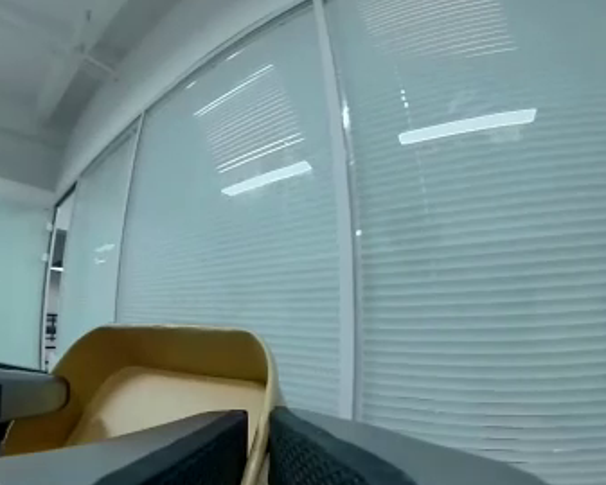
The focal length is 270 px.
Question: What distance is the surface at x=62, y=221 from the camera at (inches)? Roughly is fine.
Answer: 88 in

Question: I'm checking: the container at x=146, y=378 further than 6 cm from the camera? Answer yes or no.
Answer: yes

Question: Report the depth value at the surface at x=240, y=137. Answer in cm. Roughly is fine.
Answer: 86 cm

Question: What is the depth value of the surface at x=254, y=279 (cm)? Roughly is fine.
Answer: 69 cm

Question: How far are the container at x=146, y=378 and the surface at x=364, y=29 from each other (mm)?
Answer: 978 mm

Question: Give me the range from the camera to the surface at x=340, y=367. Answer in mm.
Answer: 529 mm

